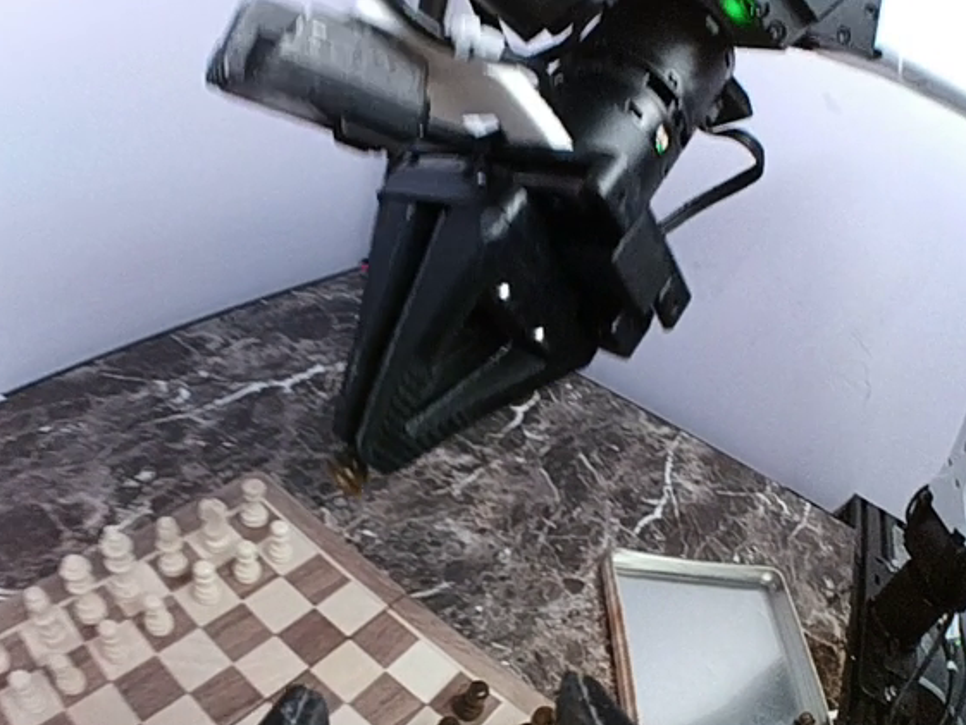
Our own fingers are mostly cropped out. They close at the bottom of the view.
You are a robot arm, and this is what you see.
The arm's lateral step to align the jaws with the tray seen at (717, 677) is 0.200 metres to the right.
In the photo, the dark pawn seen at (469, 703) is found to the right of the gripper.
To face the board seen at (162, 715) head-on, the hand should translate 0.138 metres to the left and 0.161 metres down.
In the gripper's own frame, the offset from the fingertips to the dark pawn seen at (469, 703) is 0.017 metres to the right, 0.169 metres down and 0.125 metres forward.
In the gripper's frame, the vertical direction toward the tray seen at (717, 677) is down.
